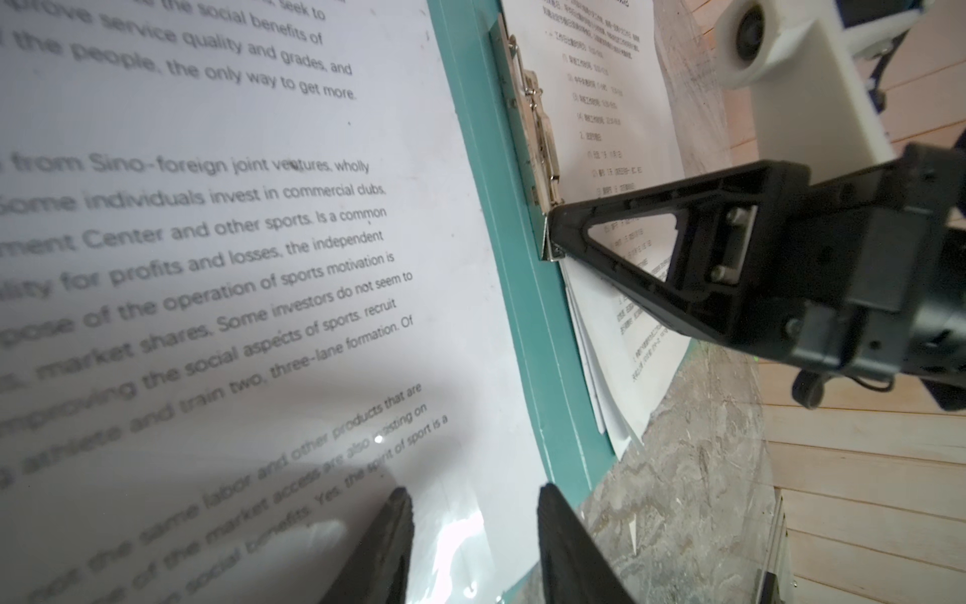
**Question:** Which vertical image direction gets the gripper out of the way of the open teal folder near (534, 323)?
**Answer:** down

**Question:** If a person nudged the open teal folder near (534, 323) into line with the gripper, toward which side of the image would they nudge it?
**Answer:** left

